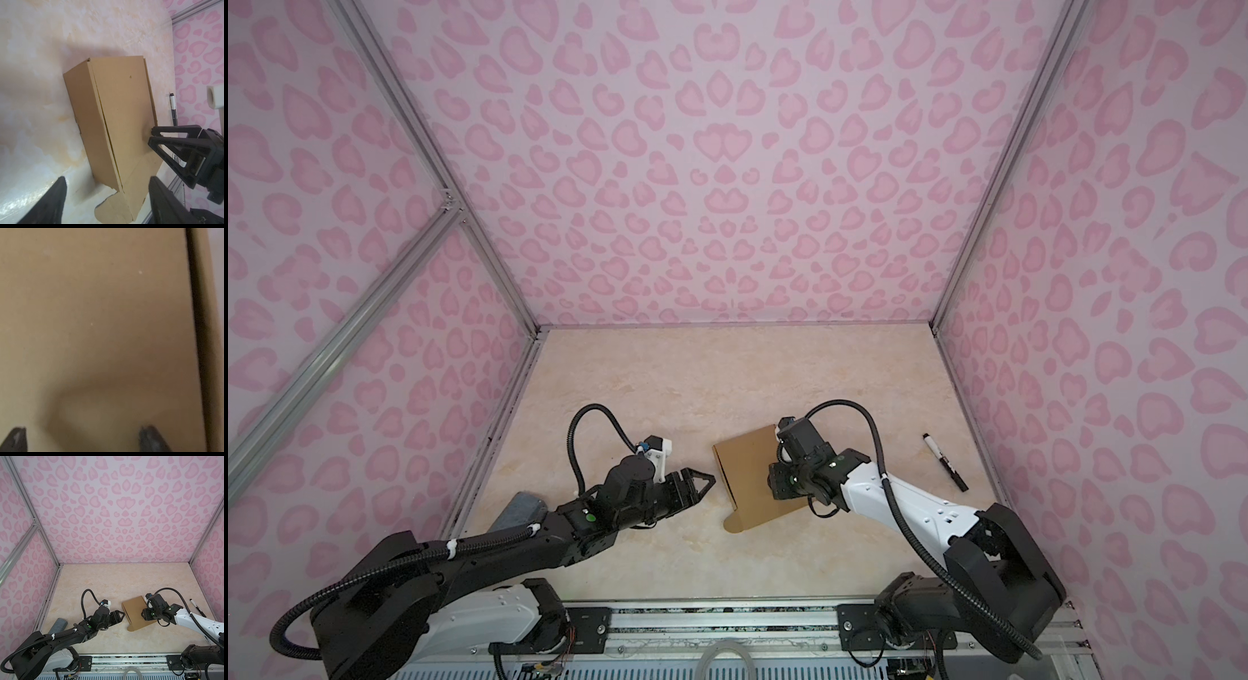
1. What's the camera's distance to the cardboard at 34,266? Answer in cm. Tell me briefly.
Depth: 10.2 centimeters.
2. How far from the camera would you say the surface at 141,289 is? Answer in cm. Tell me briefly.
The camera is 9.7 centimeters from the surface at 141,289.
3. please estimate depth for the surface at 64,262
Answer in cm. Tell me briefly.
The depth is 10.0 centimeters.
